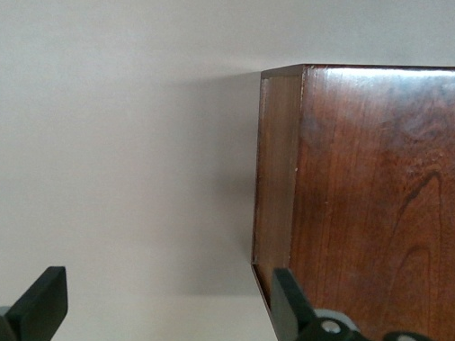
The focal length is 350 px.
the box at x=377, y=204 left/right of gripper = Right
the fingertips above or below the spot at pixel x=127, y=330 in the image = Above
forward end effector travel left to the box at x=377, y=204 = 23.2 cm
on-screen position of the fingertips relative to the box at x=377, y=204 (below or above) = Below
